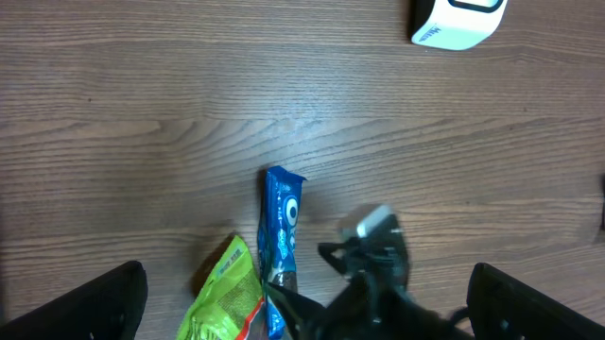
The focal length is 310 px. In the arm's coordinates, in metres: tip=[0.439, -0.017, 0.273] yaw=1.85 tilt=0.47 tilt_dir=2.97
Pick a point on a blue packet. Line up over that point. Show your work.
Blue packet: at (282, 182)
Where the gripper would land: (252, 189)
Error right in the picture ≈ 0.029 m
Error up in the picture ≈ 0.013 m
Picture right, in the arm's axes = (cos(yaw), sin(yaw)) = (cos(1.85), sin(1.85)) = (-0.276, 0.961)
Picture up, in the arm's axes = (-sin(yaw), cos(yaw)) = (-0.961, -0.276)
Move = error right × picture right + error up × picture up = 0.029 × (-0.276, 0.961) + 0.013 × (-0.961, -0.276) = (-0.020, 0.024) m
New position = tip + move = (0.439, -0.017) + (-0.020, 0.024) = (0.419, 0.007) m
Distance to move = √((-0.020)² + 0.024²) = 0.031 m
Lined up before the move (within 0.02 m)? 0.031 ≥ 0.02, so no
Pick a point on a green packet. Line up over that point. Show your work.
Green packet: at (228, 314)
Where the gripper would land: (252, 189)
Error right in the picture ≈ -0.027 m
Error up in the picture ≈ -0.118 m
Picture right, in the arm's axes = (cos(yaw), sin(yaw)) = (cos(1.85), sin(1.85)) = (-0.276, 0.961)
Picture up, in the arm's axes = (-sin(yaw), cos(yaw)) = (-0.961, -0.276)
Move = error right × picture right + error up × picture up = -0.027 × (-0.276, 0.961) + (-0.118) × (-0.961, -0.276) = (0.121, 0.007) m
New position = tip + move = (0.439, -0.017) + (0.121, 0.007) = (0.560, -0.010) m
Distance to move = √(0.121² + 0.007²) = 0.121 m
Lined up before the move (within 0.02 m)? 0.121 ≥ 0.02, so no
